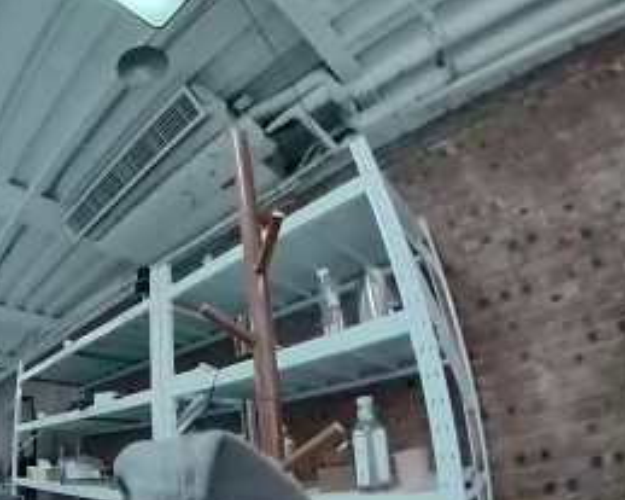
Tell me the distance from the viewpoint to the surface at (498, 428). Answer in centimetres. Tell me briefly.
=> The depth is 126 centimetres.
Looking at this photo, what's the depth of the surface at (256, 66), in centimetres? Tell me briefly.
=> 183 centimetres or so.
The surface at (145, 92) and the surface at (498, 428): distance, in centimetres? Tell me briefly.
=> Looks like 216 centimetres.
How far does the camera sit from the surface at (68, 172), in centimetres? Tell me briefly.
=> It's about 203 centimetres away.
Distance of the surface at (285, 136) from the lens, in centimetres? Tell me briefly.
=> About 195 centimetres.
